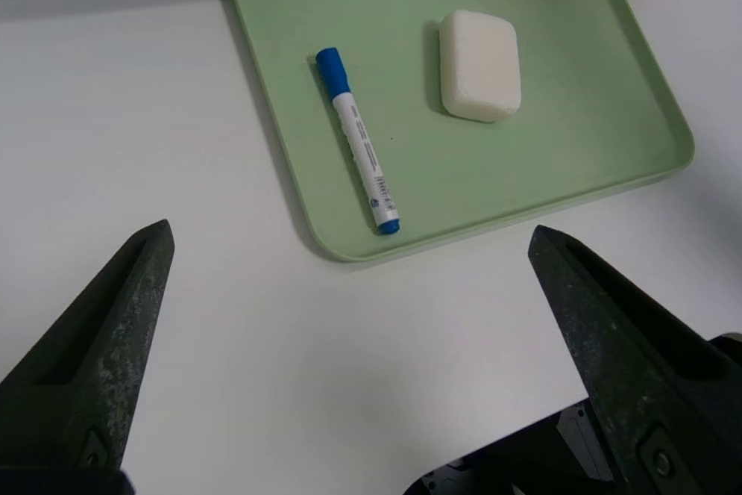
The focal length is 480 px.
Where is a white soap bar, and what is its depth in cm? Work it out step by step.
Position in the image: (480, 86)
Edges: (479, 13), (481, 120)
Span in the image = √((481 - 479)² + (120 - 13)²) = 107 px
Physical span ≈ 8.8 cm
Depth = focal length · physical span / span in the image = 480 · 8.8 / 107 = 39.5 cm
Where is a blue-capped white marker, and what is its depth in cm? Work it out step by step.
Position in the image: (328, 57)
Edges: (324, 49), (392, 233)
Span in the image = √((392 - 324)² + (233 - 49)²) = 196 px
Physical span ≈ 14.5 cm
Depth = focal length · physical span / span in the image = 480 · 14.5 / 196 = 35.5 cm
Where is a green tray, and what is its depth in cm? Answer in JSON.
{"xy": [596, 134], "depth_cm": 41.9}
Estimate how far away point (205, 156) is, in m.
0.326
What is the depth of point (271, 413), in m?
0.296
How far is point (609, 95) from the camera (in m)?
0.436
